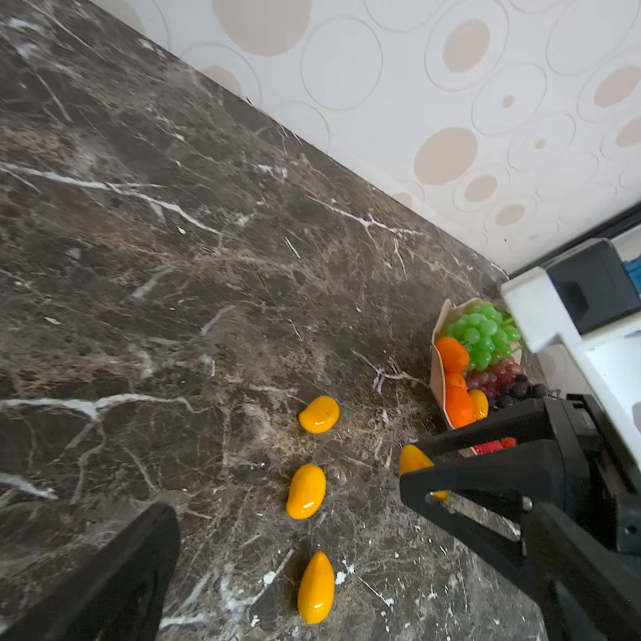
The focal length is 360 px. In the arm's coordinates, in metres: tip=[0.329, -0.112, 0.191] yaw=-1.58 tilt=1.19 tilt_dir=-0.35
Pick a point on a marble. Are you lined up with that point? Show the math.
Marble: pixel (239, 492)
Where the gripper would land, going straight down: (144, 561)
Error right in the image ≈ 0.052 m
Error up in the image ≈ 0.040 m
Image right, in the arm's axes = (cos(yaw), sin(yaw)) = (cos(-1.58), sin(-1.58)) = (-0.009, -1.000)
Image up, in the arm's axes = (-sin(yaw), cos(yaw)) = (1.000, -0.009)
Move = error right × image right + error up × image up = 0.052 × (-0.009, -1.000) + 0.040 × (1.000, -0.009) = (0.040, -0.052) m
Target = tip + move = (0.329, -0.112) + (0.040, -0.052) = (0.369, -0.164) m
Length of the move = √(0.040² + (-0.052)²) = 0.066 m
Lined up (within 0.02 m)? 0.066 ≥ 0.02, so no
